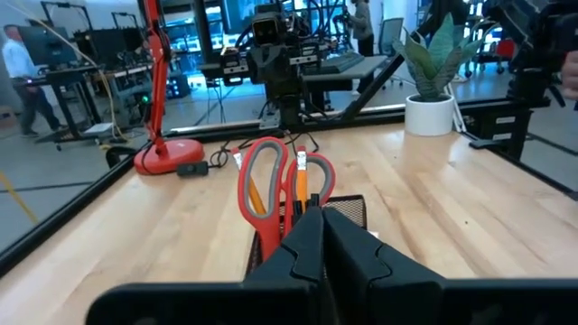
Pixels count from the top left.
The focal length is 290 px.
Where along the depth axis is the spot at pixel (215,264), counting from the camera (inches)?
13 inches.

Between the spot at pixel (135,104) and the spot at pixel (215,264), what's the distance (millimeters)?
4981 millimeters.

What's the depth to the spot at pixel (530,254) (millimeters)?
298 millimeters.

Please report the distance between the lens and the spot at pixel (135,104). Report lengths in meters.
4.58 meters.

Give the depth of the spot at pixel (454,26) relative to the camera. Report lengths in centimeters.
63 centimeters.

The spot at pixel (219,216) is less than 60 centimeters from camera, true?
Yes.

